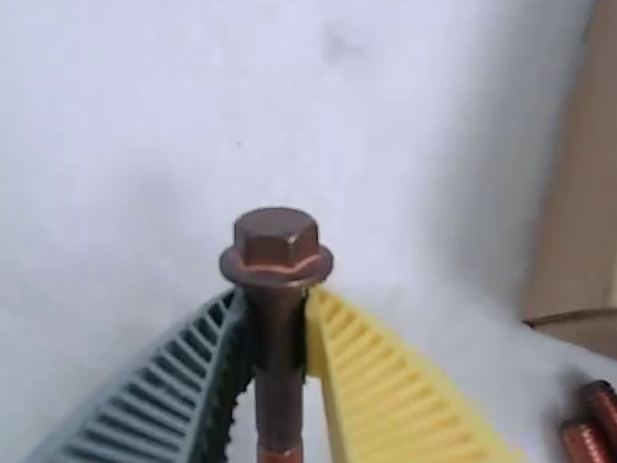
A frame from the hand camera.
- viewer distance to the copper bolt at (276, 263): 11 centimetres
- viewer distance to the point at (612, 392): 16 centimetres
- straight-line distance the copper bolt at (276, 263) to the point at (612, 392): 10 centimetres
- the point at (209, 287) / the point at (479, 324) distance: 7 centimetres
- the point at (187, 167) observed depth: 16 centimetres
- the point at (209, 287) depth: 16 centimetres
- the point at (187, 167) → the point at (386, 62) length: 7 centimetres
